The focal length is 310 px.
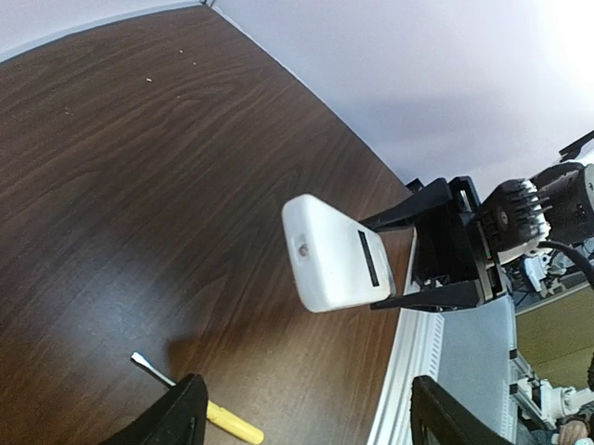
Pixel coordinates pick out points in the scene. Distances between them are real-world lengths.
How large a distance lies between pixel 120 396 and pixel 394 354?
37.8 cm

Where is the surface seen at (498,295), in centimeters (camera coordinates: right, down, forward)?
(14.4, 4.7, 19.9)

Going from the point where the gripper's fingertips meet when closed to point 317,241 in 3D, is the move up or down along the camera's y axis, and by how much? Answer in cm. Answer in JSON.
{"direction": "up", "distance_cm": 4.9}

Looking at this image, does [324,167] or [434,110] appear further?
[434,110]

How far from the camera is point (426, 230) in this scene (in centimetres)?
25.0

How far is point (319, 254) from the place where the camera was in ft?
0.422

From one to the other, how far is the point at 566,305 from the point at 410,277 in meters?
2.663

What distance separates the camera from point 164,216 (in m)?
0.318

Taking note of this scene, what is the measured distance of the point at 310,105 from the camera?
615mm

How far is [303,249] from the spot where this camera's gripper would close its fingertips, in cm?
6.1

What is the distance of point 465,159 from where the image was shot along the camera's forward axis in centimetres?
66.4

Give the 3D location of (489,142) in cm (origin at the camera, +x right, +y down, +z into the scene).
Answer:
(42.3, -20.6, 61.2)

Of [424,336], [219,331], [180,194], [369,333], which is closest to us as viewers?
[219,331]

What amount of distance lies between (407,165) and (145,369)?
2.276 ft

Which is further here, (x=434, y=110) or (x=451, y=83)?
(x=434, y=110)

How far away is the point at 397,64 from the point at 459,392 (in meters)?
0.685

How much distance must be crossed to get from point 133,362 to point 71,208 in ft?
0.538

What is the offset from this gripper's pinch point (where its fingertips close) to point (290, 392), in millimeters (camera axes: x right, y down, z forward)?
(-18, 125, 222)

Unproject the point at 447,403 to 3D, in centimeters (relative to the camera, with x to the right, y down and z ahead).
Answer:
(3.9, 4.7, 7.0)

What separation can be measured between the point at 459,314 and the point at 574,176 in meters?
0.516

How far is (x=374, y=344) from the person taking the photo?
16.75 inches

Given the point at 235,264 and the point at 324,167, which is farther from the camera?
the point at 324,167

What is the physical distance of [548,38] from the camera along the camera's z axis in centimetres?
41.8

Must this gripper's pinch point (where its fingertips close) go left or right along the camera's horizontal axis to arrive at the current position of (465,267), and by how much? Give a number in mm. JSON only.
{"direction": "right", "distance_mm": 119}

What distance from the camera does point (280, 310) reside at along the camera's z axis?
358mm

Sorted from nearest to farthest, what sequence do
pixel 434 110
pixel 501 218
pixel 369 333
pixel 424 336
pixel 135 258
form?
pixel 501 218
pixel 135 258
pixel 369 333
pixel 424 336
pixel 434 110

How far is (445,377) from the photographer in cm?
49.2
